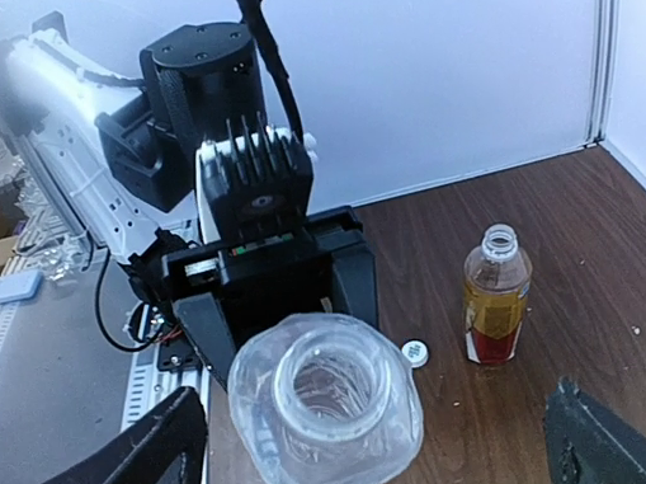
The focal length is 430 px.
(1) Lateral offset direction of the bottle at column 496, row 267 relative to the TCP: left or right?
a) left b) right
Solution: b)
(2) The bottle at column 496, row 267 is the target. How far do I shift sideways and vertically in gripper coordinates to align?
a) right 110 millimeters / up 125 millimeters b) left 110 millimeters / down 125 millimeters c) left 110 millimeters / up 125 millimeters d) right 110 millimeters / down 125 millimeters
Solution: d)
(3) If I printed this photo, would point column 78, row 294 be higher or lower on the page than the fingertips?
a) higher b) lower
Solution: a)
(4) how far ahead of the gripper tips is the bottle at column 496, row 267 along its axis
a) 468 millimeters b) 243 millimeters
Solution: b)
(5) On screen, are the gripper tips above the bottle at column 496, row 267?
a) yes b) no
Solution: b)
